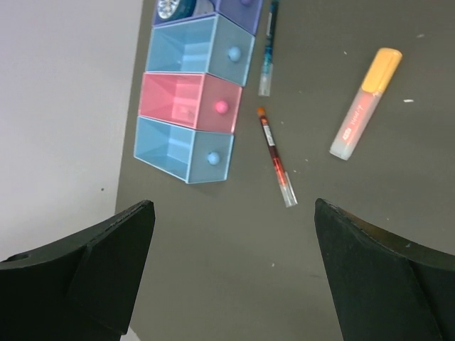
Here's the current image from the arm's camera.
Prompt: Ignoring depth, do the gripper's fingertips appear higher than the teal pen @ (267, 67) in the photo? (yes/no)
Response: No.

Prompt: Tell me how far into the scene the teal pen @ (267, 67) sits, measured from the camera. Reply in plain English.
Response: Relative to the camera, the teal pen @ (267, 67) sits at a depth of 38.1 cm.

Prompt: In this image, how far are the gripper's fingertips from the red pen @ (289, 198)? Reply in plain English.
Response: The gap from the gripper tips to the red pen @ (289, 198) is around 21.7 cm.

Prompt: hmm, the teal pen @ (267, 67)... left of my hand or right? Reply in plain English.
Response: The teal pen @ (267, 67) is positioned to the gripper's right.

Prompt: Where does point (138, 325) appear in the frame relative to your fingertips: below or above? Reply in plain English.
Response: In the frame, point (138, 325) is below the fingertips.

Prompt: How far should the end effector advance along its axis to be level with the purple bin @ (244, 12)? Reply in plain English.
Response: Moving straight along its axis, the tool tip reaches the level of the purple bin @ (244, 12) after 32.9 cm.

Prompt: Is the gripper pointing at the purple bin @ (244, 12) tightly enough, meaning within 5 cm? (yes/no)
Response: Yes

